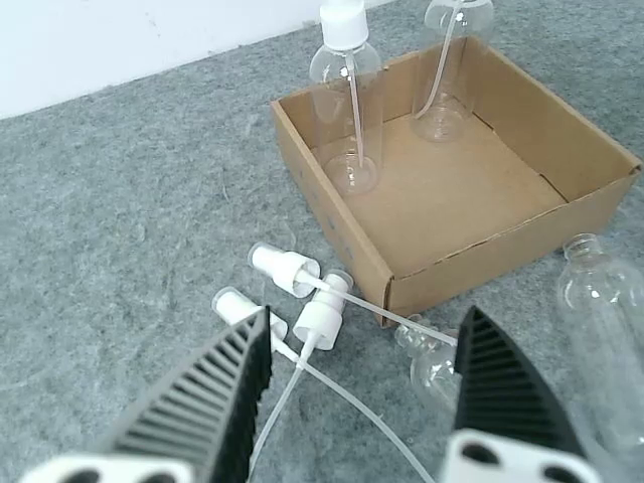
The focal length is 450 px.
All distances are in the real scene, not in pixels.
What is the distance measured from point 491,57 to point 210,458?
0.313 m

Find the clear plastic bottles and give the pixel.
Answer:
(604,322)

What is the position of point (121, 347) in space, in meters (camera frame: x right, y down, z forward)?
(-0.113, 0.058, 0.259)

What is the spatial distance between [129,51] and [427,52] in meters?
0.266

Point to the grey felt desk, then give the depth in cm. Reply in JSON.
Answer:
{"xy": [122, 200], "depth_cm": 32.2}

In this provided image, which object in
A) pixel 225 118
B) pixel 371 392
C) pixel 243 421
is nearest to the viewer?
pixel 243 421

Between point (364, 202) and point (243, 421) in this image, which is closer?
point (243, 421)

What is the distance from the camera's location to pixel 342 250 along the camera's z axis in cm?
26.8

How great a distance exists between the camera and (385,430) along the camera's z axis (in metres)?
0.218

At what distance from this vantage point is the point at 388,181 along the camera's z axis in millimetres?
316

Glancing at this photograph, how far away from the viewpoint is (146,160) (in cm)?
34.3

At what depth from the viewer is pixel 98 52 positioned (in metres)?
0.397

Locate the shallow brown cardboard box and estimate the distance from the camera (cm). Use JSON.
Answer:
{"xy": [503, 252], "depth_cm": 24.1}

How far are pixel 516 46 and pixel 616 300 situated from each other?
25.3 cm

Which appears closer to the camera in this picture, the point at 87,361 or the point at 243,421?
the point at 243,421

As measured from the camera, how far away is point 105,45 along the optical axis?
0.395 m

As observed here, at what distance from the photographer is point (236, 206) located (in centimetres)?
30.8

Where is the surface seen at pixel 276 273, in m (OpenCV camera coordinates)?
(-0.026, 0.016, 0.261)

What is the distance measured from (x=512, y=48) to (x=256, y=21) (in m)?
0.231

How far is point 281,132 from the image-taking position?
30.0 centimetres
